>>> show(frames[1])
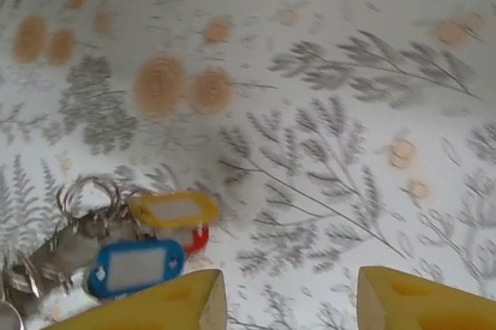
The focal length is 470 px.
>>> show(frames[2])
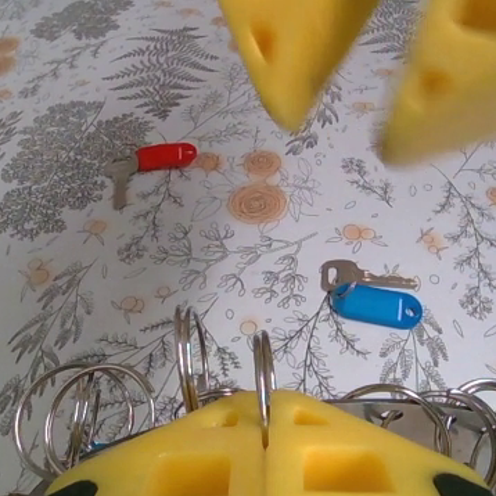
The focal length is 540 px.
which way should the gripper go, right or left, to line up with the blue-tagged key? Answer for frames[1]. left
